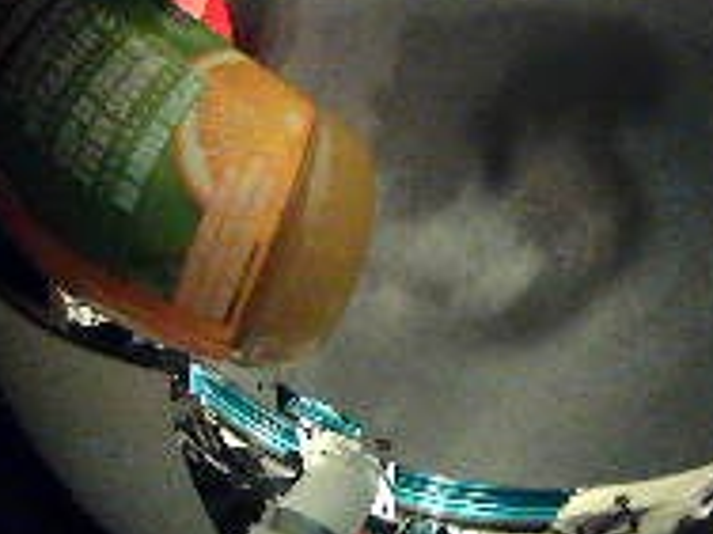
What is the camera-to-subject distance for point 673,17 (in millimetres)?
64

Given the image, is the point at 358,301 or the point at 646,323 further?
the point at 358,301

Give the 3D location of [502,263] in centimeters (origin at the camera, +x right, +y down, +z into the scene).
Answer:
(9.6, 0.2, 18.2)

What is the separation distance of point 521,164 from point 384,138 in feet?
0.34

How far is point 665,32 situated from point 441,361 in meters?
0.32

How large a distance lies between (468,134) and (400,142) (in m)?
0.05

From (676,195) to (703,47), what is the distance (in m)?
0.13

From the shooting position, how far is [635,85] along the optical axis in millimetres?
104

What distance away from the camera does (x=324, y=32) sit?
0.22m

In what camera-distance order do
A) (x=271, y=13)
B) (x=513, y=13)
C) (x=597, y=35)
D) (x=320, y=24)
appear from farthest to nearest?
(x=271, y=13), (x=320, y=24), (x=513, y=13), (x=597, y=35)

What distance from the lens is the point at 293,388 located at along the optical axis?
1.011ft

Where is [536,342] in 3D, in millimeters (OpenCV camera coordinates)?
(118, 63, 184)

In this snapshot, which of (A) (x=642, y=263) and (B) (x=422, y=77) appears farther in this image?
(B) (x=422, y=77)

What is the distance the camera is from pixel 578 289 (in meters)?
0.16

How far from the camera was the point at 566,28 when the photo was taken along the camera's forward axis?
11.6cm

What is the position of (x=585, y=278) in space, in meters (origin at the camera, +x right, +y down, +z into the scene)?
(0.146, 0.020, 0.157)

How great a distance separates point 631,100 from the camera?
0.11m

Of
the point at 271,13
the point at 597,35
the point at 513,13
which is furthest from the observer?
the point at 271,13

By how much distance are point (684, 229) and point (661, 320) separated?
69 mm

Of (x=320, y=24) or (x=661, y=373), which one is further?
(x=320, y=24)

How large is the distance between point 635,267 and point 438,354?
6.10 inches

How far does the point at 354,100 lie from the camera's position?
0.693 ft

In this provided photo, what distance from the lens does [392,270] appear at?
22.3 centimetres
